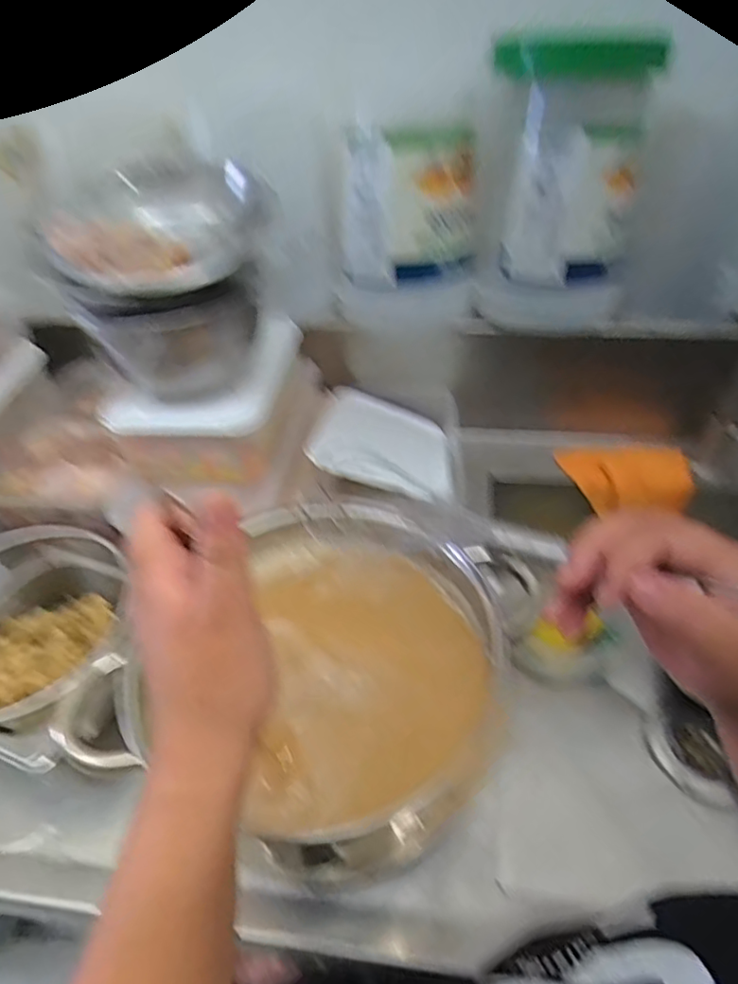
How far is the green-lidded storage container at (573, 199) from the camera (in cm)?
59.6
